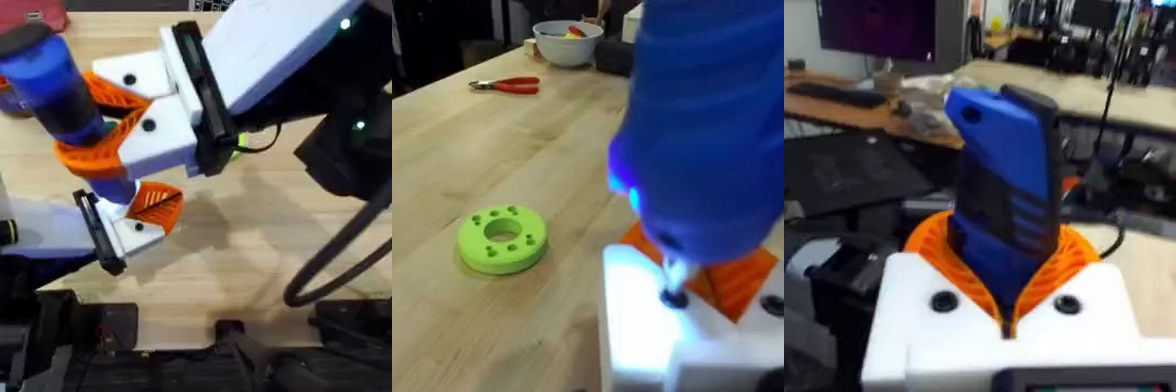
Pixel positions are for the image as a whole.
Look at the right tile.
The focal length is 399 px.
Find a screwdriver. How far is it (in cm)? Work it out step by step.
Position in the image: (1003, 218)
Edges: (953, 212), (1059, 208)
Apparent span = √((1059 − 953)² + (212 − 208)²) = 106 px
Actual span ≈ 4.3 cm
Depth = focal length × actual span / apparent span = 399 × 4.3 / 106 = 16.2 cm
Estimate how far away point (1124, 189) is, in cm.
233.0
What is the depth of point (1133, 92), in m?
2.40
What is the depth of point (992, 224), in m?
0.16
